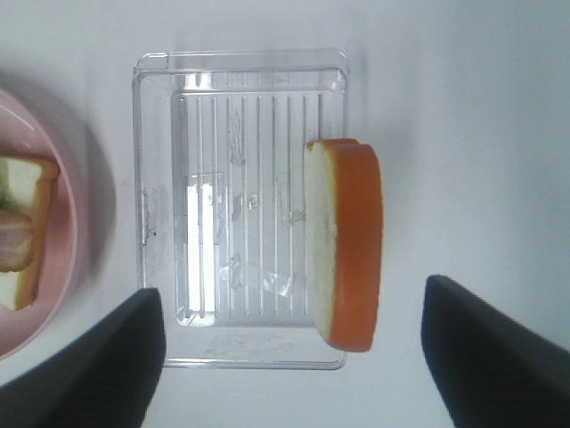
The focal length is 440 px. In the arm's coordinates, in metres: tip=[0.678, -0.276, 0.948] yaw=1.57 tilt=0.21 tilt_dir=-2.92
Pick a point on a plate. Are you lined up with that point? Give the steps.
Plate: at (24, 135)
Where the gripper would land: (291, 194)
Error right in the image ≈ -0.193 m
Error up in the image ≈ 0.040 m
Image right, in the arm's axes = (cos(yaw), sin(yaw)) = (cos(1.57), sin(1.57)) = (0.001, 1.000)
Image up, in the arm's axes = (-sin(yaw), cos(yaw)) = (-1.000, 0.001)
Move = error right × image right + error up × image up = -0.193 × (0.001, 1.000) + 0.040 × (-1.000, 0.001) = (-0.040, -0.193) m
Target = tip + move = (0.678, -0.276) + (-0.040, -0.193) = (0.638, -0.469) m
Length of the move = √((-0.040)² + (-0.193)²) = 0.197 m
Lined up (within 0.02 m)? 0.197 ≥ 0.02, so no
